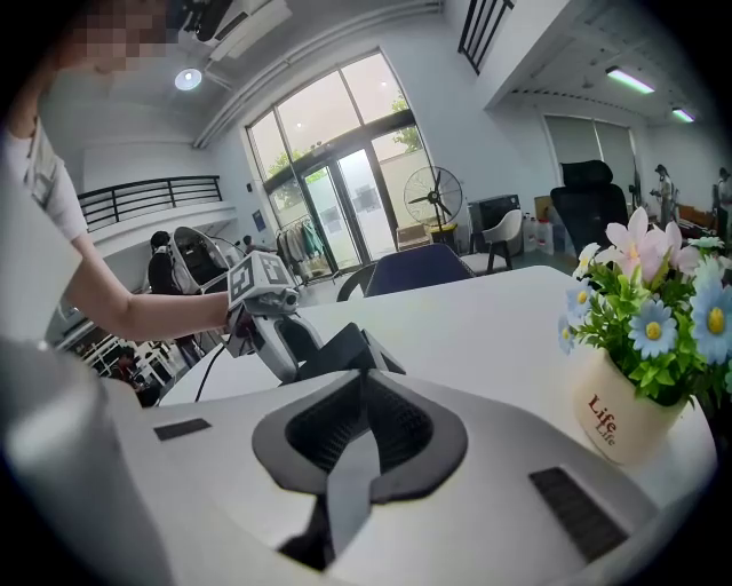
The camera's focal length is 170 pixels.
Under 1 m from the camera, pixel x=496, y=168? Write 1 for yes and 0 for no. 0
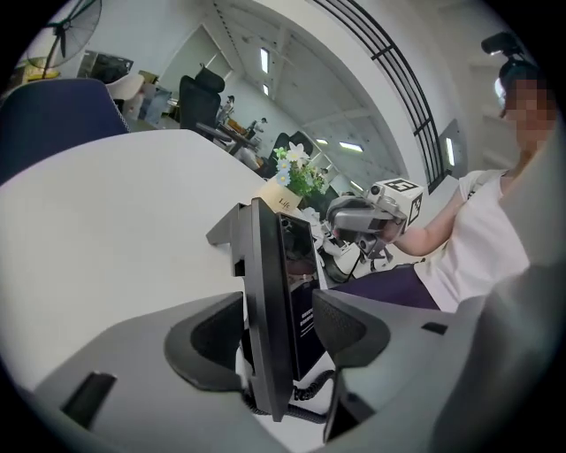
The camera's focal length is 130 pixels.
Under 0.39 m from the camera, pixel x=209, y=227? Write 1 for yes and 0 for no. 1
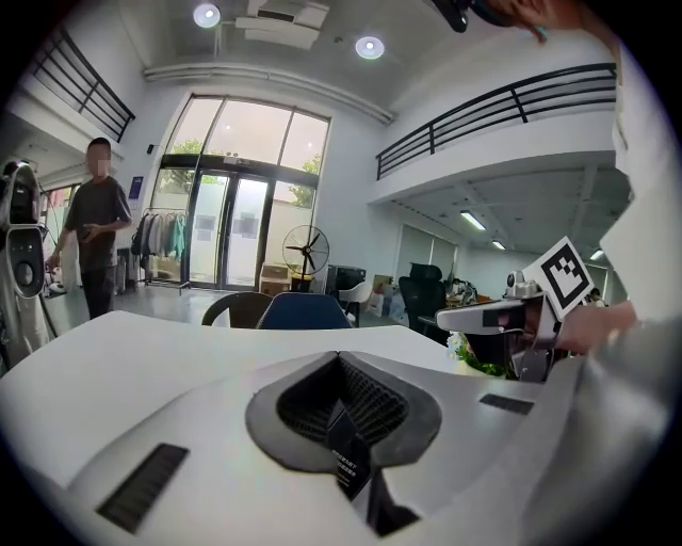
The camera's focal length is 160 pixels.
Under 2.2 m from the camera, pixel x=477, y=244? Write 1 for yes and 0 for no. 0
